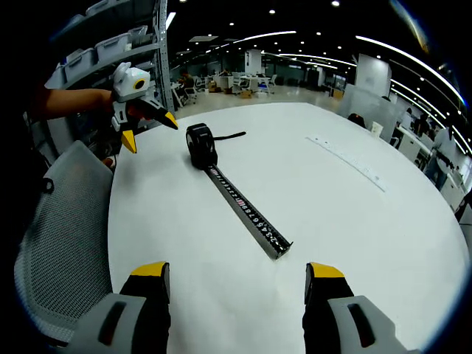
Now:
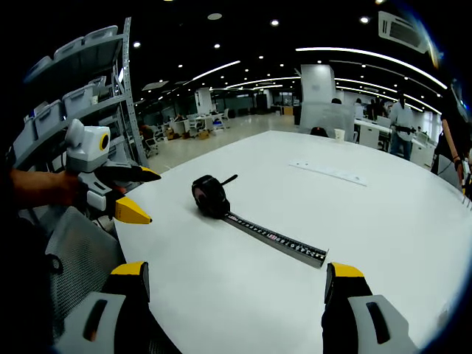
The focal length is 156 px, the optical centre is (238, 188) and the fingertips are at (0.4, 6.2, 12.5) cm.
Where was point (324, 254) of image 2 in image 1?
[286, 245]
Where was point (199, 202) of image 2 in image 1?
[190, 149]
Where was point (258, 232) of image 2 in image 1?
[229, 193]
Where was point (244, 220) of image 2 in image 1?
[223, 177]
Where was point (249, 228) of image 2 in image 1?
[223, 186]
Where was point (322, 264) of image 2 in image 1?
[280, 256]
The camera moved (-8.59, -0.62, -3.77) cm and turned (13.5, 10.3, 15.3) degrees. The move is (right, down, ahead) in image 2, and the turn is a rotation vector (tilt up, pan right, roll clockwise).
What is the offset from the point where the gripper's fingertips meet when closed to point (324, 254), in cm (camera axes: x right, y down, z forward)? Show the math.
Match in image 1: (286, 245)
Lens distortion: too large to triangulate
Depth by eye ≈ 20.9 cm
Right of the camera ≈ 13.8 cm
Down from the camera ≈ 10.7 cm
From the fingertips = (right, down, depth) - fingertips = (13.8, 10.7, 20.9) - (0.4, 6.2, 12.5) = (13.4, 4.5, 8.4) cm
Between the fingers? no
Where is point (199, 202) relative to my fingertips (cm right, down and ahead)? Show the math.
Match in image 1: (190, 149)
Lens distortion: small
Corrected for the turn = (190, 149) rotated by (-13.5, -10.3, -15.3) degrees = (154, 203)
Parallax in x = 154 - 199 = -45 px
Pixels from centre = 154 - 238 = -84 px
Depth = (focal length × move right - pixels from centre × move ahead) / parallax = (156 × (-8.59) - (-84) × (-3.77)) / (-45) = (-1340.04 - 316.68) / (-45) = -1656.72 / (-45) = 36.8 cm
Right of the camera ≈ -9.5 cm
Down from the camera ≈ 3.5 cm
From the fingertips = (right, down, depth) - fingertips = (-9.5, 3.5, 36.8) - (0.4, 6.2, 12.5) = (-9.9, -2.7, 24.3) cm
Between the fingers? no
